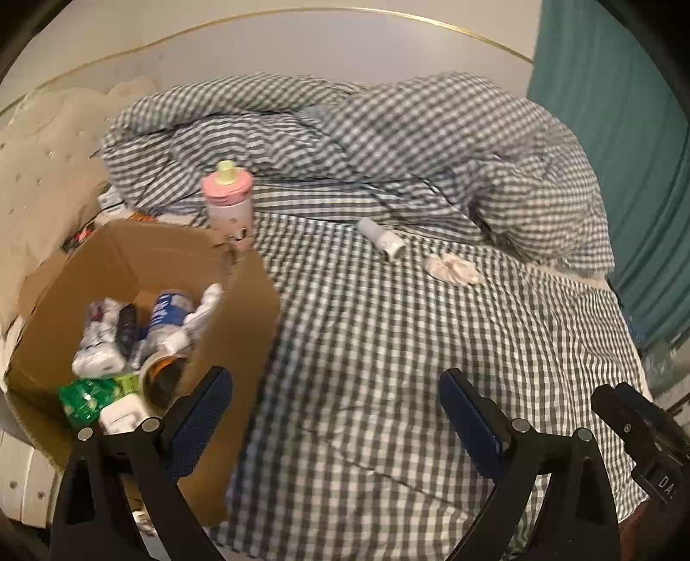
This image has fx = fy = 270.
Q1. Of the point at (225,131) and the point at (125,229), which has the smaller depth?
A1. the point at (125,229)

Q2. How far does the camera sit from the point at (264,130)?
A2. approx. 430 mm

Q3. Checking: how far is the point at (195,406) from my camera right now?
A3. approx. 79 mm

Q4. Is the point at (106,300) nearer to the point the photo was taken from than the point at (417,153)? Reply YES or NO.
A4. YES

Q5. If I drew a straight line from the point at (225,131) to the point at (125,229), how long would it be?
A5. approx. 286 mm

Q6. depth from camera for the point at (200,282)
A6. approx. 323 mm

